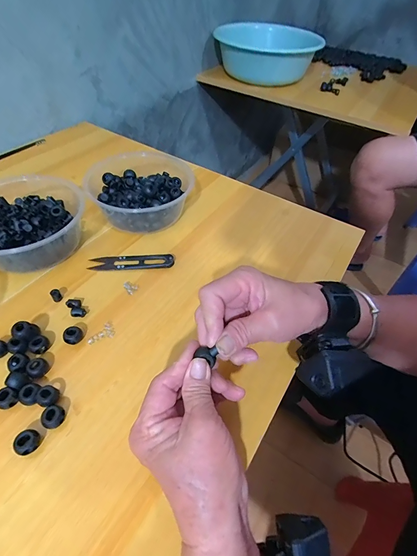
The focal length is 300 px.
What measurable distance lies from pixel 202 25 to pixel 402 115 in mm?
523

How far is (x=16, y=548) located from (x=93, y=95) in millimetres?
688

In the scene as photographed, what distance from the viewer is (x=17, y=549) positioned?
19.8cm

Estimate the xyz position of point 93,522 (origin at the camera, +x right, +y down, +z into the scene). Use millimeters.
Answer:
(-80, 169, 208)

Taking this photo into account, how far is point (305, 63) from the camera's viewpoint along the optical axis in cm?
70.6

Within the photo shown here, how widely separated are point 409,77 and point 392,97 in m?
0.144

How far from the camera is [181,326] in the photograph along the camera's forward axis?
1.027 feet

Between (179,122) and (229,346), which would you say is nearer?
(229,346)

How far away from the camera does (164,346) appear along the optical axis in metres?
0.299

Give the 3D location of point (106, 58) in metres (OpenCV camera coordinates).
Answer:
(-0.199, -0.430, 0.588)

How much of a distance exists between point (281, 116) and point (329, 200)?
480 mm

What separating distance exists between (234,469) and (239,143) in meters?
1.180

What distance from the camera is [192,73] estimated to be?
79.6 centimetres

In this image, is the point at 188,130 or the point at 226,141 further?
the point at 226,141

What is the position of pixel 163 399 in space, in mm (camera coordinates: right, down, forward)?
(-31, 84, 210)

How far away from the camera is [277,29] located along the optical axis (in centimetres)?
77.1

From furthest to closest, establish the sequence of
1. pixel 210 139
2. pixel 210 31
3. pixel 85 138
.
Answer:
pixel 210 139 → pixel 210 31 → pixel 85 138

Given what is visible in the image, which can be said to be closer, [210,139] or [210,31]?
[210,31]

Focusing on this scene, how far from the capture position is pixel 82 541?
0.201m

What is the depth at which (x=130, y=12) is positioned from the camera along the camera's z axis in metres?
0.584

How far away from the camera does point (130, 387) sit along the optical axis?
271 millimetres

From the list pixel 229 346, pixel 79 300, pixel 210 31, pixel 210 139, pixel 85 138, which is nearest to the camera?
pixel 229 346

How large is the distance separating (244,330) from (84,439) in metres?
0.157
